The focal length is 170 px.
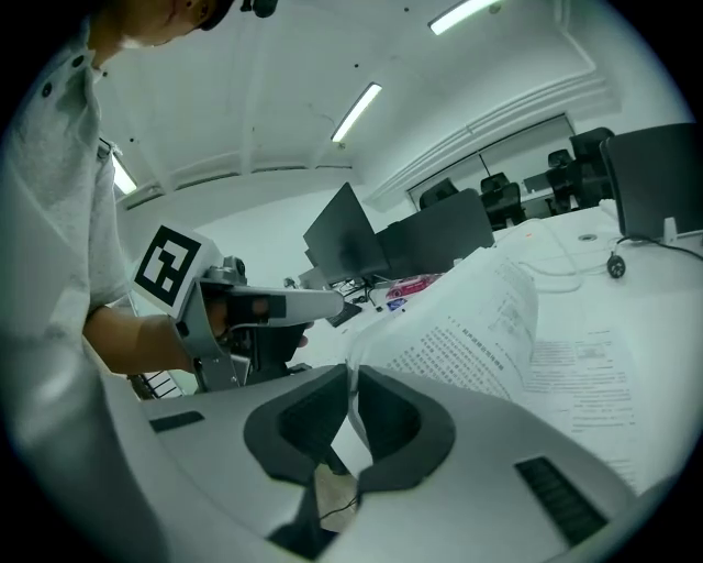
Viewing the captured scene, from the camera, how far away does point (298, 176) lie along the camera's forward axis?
10.716 ft

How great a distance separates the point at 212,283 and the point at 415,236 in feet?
2.024

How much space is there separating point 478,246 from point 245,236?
321.0 centimetres

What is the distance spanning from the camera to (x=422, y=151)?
2.539 m

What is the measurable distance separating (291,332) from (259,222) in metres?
3.269

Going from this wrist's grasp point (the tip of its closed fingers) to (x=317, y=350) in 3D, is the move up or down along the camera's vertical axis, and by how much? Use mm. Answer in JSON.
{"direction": "down", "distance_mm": 154}

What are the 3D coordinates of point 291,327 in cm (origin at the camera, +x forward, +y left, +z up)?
(16.7, 6.6, -4.7)

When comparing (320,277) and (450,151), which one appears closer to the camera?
(320,277)

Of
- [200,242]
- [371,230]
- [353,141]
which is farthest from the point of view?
[353,141]

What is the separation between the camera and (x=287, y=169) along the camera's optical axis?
3161 millimetres

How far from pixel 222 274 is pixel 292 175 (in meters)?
4.093

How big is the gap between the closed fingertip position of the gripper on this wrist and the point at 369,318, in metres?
0.443

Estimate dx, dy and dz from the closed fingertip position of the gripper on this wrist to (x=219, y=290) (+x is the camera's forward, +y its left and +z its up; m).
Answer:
(0.003, 0.098, 0.046)

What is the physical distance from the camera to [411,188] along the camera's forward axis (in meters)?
3.625

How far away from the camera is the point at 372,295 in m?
0.746

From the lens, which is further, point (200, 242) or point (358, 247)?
point (358, 247)

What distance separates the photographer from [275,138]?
7.604ft

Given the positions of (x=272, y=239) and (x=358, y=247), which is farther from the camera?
(x=272, y=239)

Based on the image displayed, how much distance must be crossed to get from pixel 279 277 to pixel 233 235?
1121 millimetres

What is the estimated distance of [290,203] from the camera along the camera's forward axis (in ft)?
10.110

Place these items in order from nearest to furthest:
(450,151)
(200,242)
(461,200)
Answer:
(200,242), (461,200), (450,151)

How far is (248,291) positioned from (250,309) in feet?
0.046

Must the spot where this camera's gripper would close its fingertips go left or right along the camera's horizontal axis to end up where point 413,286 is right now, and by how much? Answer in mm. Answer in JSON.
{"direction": "right", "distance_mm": 217}

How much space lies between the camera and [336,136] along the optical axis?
2257mm

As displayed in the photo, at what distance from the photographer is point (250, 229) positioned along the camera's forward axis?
103.94 inches

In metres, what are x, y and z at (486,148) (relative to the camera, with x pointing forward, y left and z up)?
(2.089, -2.465, 2.487)

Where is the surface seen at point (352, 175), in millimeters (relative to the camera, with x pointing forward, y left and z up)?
(3982, 45, 2855)
